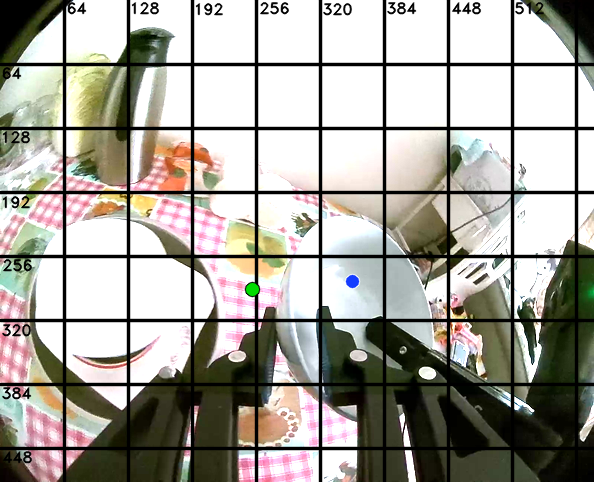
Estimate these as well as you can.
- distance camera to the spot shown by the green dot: 332 millimeters
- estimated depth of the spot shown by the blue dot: 159 millimeters
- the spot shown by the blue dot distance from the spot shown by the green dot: 206 millimeters
